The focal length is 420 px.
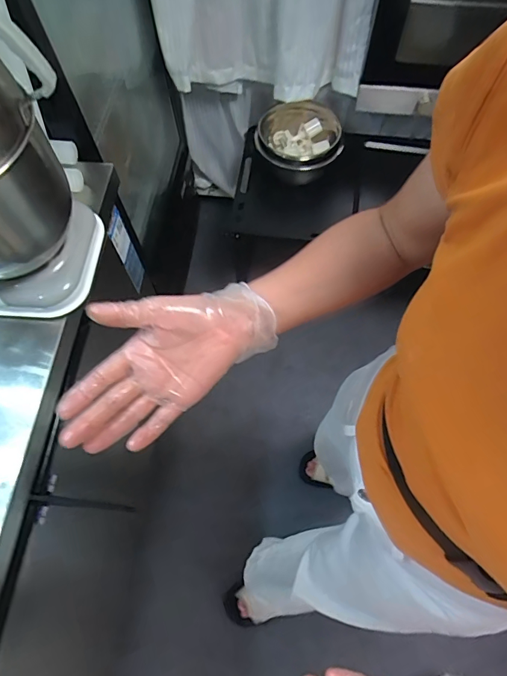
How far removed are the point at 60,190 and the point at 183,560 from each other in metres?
1.127

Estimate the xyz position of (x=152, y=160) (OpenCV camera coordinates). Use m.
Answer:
(-0.330, -0.576, 1.362)

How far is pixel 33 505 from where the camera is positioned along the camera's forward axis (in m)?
0.635

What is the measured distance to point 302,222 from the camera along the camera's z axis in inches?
53.03

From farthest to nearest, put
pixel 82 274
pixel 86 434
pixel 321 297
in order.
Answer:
pixel 82 274
pixel 321 297
pixel 86 434

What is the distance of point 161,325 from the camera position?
0.339m

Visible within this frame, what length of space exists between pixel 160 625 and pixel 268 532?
39.8 centimetres

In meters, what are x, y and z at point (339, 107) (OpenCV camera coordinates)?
(0.281, -0.753, 1.370)

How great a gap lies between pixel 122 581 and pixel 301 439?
2.271 feet

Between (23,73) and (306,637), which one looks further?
(306,637)

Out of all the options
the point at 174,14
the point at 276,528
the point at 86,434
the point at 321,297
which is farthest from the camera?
the point at 276,528

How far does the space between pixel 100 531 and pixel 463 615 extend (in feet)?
3.478

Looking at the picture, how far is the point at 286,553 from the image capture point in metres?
1.089

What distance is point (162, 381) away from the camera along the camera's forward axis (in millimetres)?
346

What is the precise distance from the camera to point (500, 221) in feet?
0.744

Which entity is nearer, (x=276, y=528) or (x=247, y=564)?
(x=247, y=564)

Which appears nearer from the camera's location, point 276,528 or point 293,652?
point 293,652

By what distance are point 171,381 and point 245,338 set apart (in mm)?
73

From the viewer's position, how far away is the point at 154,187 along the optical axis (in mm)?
1457

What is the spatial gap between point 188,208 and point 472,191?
1.602m

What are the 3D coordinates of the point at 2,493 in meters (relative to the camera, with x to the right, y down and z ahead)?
(-0.968, 0.597, 1.613)

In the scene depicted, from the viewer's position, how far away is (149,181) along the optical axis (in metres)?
1.410

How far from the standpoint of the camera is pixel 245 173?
1361mm
